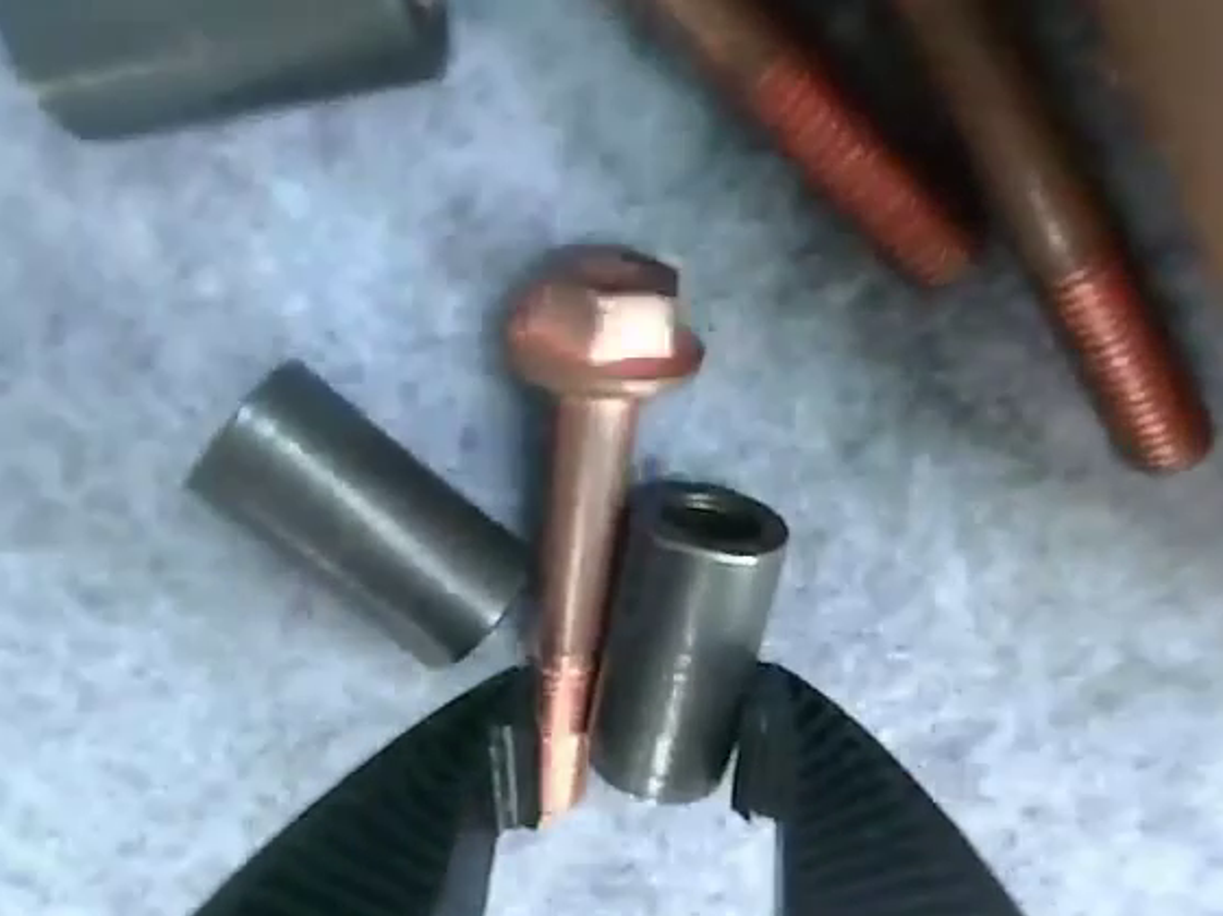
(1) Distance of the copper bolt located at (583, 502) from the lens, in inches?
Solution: 4.9 in
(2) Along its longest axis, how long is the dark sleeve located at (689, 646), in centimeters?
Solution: 4.2 cm
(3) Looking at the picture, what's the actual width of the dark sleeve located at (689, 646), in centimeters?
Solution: 2.0 cm
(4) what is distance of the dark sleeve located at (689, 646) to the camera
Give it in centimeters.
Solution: 12.3 cm
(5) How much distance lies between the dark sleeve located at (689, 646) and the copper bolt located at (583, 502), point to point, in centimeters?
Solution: 2.2 cm
